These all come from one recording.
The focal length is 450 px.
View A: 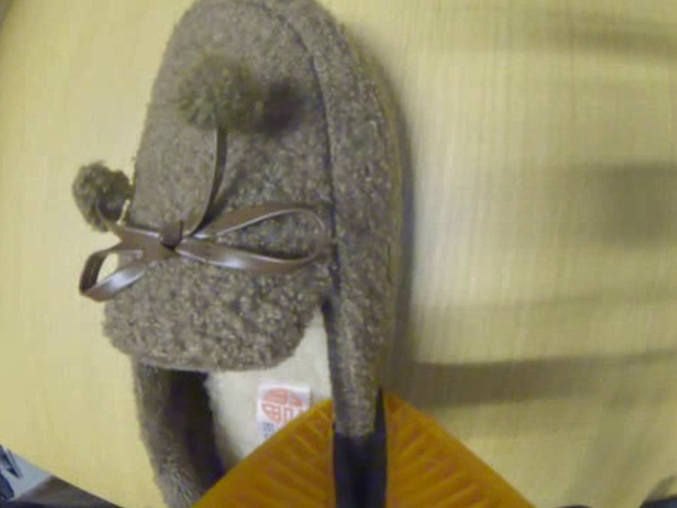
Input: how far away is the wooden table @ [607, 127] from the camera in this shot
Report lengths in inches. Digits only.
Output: 6.4
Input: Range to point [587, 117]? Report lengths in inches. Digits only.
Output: 6.4
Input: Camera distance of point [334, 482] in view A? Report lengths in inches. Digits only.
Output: 3.8
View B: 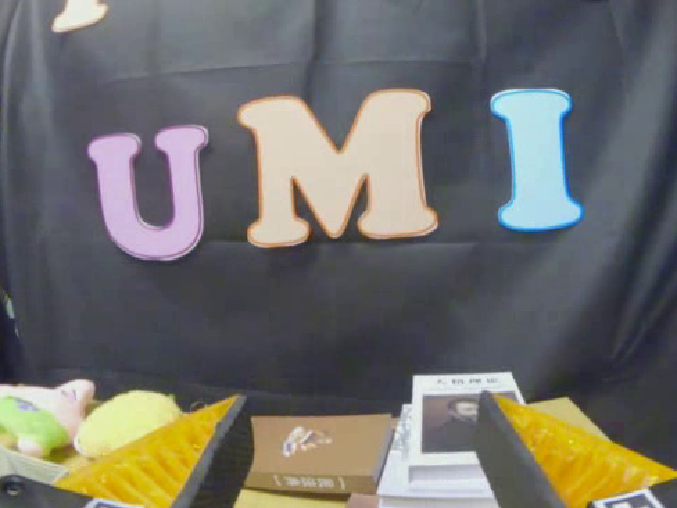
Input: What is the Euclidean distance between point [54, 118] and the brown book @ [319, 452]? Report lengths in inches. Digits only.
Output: 39.9
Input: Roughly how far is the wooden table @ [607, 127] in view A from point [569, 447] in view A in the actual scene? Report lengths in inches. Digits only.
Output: 6.5
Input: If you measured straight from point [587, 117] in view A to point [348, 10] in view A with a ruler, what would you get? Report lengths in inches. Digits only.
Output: 4.7
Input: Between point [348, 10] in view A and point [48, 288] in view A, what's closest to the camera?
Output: point [348, 10] in view A
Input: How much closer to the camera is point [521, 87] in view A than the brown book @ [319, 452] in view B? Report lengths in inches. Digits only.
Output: 15.7
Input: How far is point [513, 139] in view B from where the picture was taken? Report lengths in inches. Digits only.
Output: 31.3
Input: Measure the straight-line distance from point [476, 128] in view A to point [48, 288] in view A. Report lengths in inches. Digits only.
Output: 9.3
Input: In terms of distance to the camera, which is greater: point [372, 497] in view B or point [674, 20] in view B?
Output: point [674, 20] in view B
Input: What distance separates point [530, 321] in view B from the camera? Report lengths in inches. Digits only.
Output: 32.8
